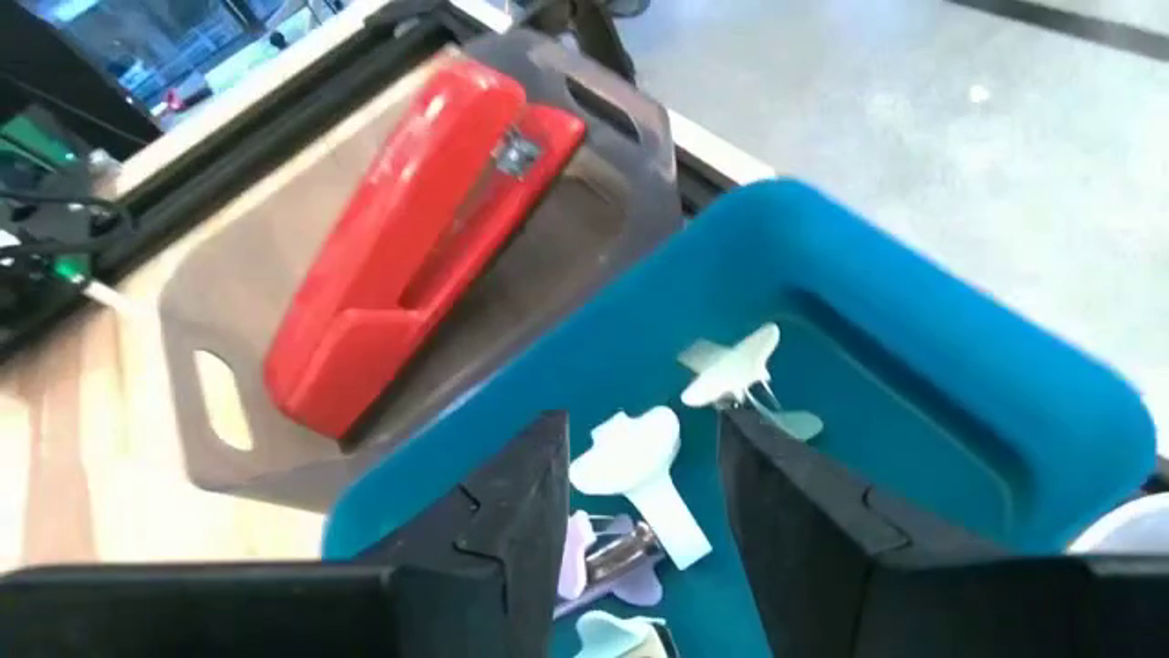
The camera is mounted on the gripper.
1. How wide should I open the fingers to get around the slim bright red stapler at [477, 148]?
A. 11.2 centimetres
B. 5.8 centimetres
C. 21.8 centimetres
B
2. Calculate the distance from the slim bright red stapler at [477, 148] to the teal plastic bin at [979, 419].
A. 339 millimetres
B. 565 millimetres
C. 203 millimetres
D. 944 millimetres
C
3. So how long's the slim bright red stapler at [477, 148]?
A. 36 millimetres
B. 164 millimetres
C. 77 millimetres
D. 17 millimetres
B
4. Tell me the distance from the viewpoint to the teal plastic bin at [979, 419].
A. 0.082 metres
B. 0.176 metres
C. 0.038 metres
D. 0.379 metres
B
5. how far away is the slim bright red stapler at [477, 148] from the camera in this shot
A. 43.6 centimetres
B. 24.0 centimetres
B
